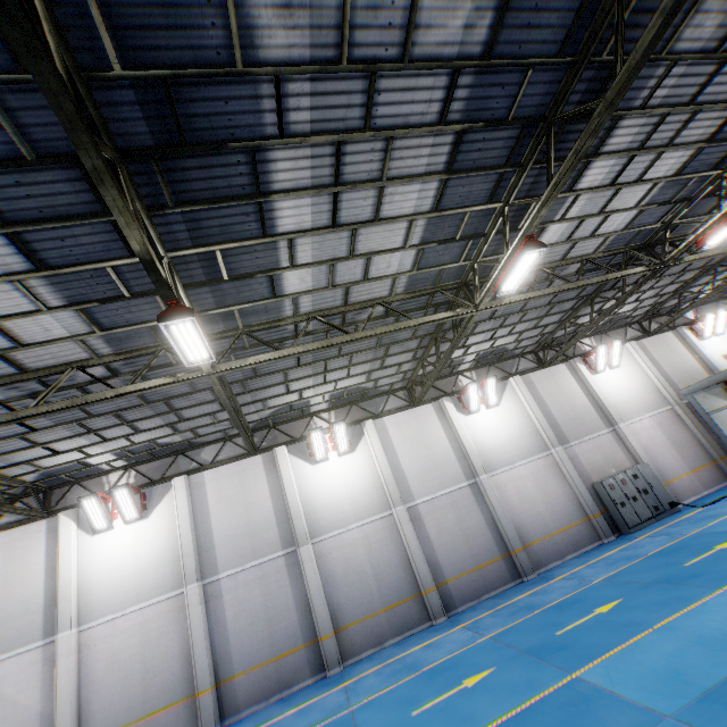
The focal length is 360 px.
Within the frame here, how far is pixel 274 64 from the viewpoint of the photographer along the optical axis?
4887 millimetres

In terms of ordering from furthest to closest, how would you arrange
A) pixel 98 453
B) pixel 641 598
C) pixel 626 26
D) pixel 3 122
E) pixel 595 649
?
1. pixel 98 453
2. pixel 641 598
3. pixel 595 649
4. pixel 626 26
5. pixel 3 122

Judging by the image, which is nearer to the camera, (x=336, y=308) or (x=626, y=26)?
(x=626, y=26)

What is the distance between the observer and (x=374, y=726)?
7676 millimetres

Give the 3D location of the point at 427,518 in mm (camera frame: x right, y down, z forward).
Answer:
(2644, 6388, 14977)

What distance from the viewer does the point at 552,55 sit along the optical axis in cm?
607

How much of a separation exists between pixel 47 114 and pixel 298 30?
333cm

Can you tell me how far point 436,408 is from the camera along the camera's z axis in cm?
1741

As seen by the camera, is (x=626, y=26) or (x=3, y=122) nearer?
(x=3, y=122)

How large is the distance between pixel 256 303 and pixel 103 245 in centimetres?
320

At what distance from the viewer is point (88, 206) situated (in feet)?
18.5

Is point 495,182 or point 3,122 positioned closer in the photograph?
point 3,122

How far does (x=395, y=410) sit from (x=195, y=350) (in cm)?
1127

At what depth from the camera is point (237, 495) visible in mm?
14539

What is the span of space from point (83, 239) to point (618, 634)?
41.5ft

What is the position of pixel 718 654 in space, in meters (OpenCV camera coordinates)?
(5.60, 4.59, 5.73)

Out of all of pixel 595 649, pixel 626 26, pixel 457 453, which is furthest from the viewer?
pixel 457 453

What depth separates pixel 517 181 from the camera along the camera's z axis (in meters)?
8.07

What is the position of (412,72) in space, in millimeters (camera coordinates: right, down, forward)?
(756, -4456, 5559)

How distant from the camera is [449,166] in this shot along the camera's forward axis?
23.7 feet

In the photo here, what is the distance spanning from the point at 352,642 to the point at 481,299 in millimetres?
12410

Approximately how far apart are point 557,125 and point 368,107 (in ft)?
13.9

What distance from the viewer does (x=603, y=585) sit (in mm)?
10539
